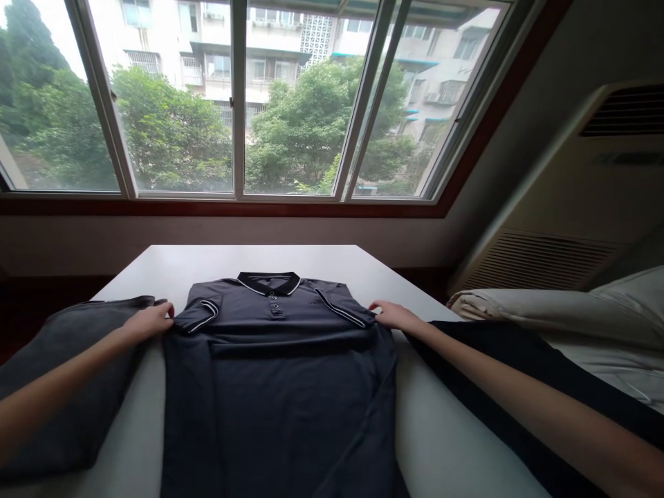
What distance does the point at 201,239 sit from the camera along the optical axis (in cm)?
134.6

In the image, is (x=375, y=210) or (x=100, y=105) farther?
(x=375, y=210)

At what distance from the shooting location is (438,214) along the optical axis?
87.05 inches

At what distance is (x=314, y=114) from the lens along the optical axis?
301.99 inches

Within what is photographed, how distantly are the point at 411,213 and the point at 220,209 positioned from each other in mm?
1558

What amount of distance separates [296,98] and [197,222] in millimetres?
8482

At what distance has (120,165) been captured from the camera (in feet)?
3.051

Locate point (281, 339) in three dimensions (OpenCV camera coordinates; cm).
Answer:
(-9.9, 23.7, 41.9)

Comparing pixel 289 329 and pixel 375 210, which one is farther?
pixel 375 210

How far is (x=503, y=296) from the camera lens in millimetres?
1304

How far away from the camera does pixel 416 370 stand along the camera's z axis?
444mm

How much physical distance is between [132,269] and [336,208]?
58.21 inches

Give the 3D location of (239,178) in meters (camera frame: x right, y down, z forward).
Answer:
(-0.571, -0.597, 1.251)

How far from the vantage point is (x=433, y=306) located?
648 mm

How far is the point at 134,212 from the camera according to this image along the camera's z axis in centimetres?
112.7

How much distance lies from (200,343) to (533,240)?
7.118ft

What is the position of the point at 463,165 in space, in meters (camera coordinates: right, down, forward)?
(0.873, -0.798, 1.929)

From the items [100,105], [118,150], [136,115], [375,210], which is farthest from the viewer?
[136,115]

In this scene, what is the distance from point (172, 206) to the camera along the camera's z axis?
3.955ft

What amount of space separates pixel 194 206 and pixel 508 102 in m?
2.093

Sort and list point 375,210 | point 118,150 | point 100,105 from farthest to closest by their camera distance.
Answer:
1. point 375,210
2. point 118,150
3. point 100,105

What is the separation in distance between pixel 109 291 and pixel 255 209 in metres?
1.168

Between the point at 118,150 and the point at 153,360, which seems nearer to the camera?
the point at 153,360
